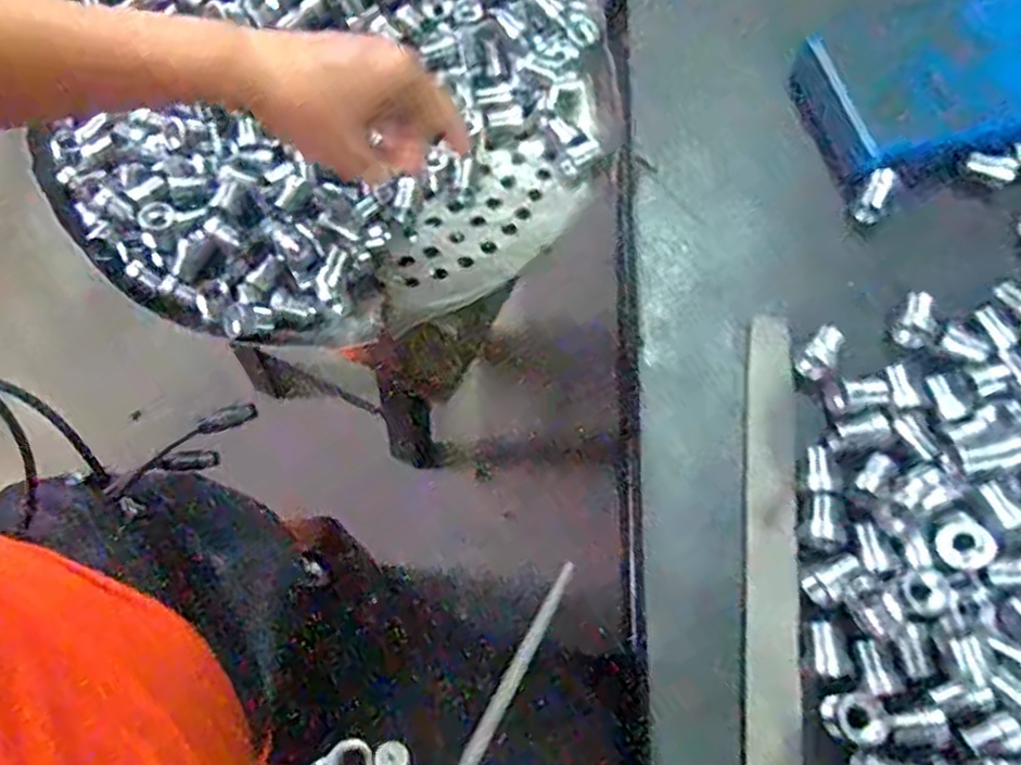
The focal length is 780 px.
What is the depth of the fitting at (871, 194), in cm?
43.2
